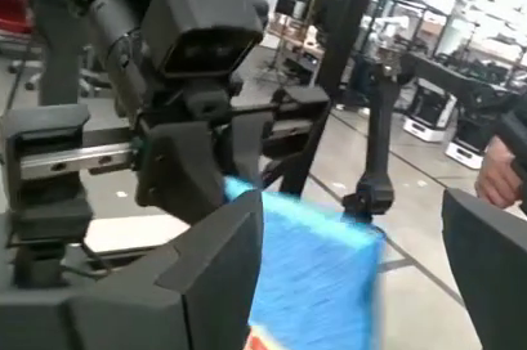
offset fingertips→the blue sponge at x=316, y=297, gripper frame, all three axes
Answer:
Left 1.1 cm, down 5.8 cm, forward 3.5 cm.
